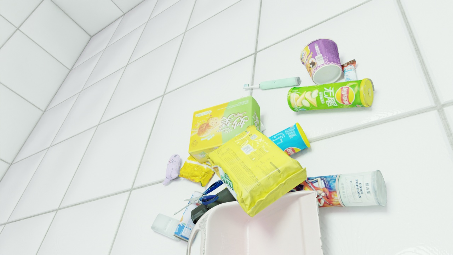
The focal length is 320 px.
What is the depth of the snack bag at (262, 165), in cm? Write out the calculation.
Opposite edges: (236, 135), (280, 197)
Real span across the view ≈ 17.7 cm
Apparent span = √((280 - 236)² + (197 - 135)²) = 76 px
Depth = focal length · real span / apparent span = 320 · 17.7 / 76 = 74.5 cm
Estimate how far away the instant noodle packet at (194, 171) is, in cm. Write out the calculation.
Opposite edges: (182, 165), (211, 178)
Real span across the view ≈ 9.9 cm
Apparent span = √((211 - 182)² + (178 - 165)²) = 32 px
Depth = focal length · real span / apparent span = 320 · 9.9 / 32 = 99.0 cm
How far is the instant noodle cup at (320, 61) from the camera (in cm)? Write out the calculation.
Opposite edges: (321, 38), (320, 84)
Real span across the view ≈ 13.1 cm
Apparent span = √((321 - 320)² + (84 - 38)²) = 46 px
Depth = focal length · real span / apparent span = 320 · 13.1 / 46 = 91.1 cm
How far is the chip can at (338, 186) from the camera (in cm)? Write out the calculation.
Opposite edges: (290, 191), (386, 188)
Real span across the view ≈ 20.6 cm
Apparent span = √((386 - 290)² + (191 - 188)²) = 96 px
Depth = focal length · real span / apparent span = 320 · 20.6 / 96 = 68.7 cm
